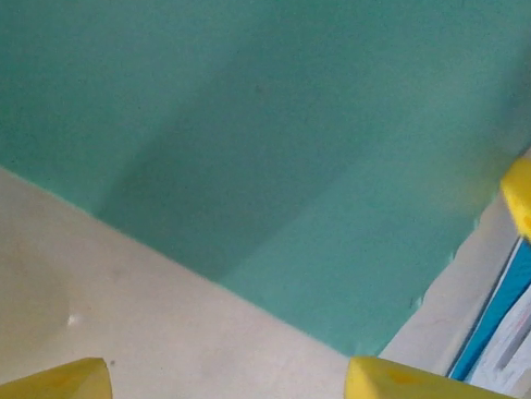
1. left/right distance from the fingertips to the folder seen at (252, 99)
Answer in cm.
0.6 centimetres to the right
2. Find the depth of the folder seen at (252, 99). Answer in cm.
10.0 centimetres
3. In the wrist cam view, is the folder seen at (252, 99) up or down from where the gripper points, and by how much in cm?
5.4 centimetres up
